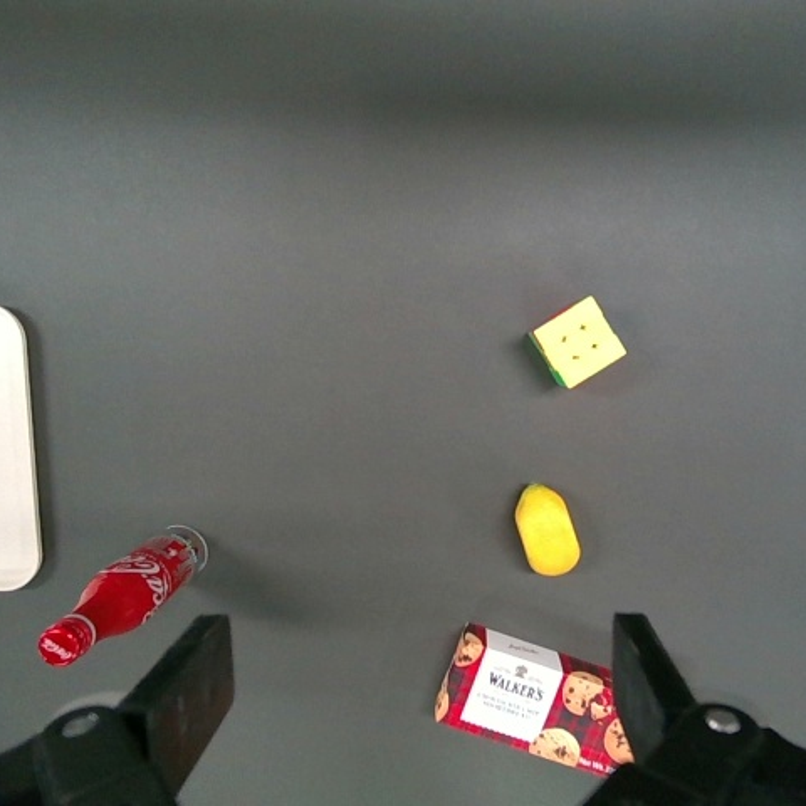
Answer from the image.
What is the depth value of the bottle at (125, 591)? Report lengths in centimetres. 48.4 cm.
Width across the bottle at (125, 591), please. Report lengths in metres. 0.049 m.
